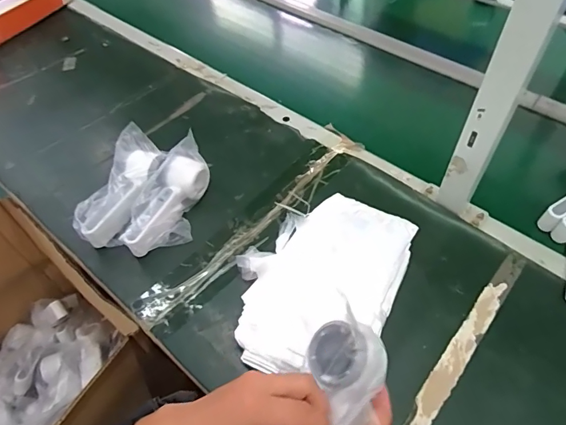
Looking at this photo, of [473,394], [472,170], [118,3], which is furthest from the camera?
[118,3]

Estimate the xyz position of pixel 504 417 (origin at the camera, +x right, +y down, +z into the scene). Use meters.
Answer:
(0.241, 0.223, 0.434)

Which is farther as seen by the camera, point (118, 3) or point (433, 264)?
point (118, 3)

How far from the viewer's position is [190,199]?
0.61 meters

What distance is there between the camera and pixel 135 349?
63.5cm

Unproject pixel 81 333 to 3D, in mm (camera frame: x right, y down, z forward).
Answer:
(-447, 268, 918)

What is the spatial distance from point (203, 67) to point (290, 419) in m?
0.74

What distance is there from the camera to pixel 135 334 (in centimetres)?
61.9

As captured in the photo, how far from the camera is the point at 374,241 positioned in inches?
20.90

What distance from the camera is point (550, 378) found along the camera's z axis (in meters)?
0.45

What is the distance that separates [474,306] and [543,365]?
9.6 cm

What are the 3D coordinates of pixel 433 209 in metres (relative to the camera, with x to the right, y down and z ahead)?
(0.225, -0.004, 0.601)

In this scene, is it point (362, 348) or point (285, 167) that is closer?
point (362, 348)

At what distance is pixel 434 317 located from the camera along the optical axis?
51.3 cm

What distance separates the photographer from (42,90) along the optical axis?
84.1 centimetres

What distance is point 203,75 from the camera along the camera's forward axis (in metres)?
0.85

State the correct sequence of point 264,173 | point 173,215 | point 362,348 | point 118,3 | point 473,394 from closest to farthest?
1. point 362,348
2. point 473,394
3. point 173,215
4. point 264,173
5. point 118,3

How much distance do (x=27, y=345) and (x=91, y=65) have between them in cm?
61.6

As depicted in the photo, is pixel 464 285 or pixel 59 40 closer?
pixel 464 285

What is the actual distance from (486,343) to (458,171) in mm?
224

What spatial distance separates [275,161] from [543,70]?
0.89 meters

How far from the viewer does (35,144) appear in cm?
74.8

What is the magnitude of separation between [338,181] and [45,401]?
0.70 m
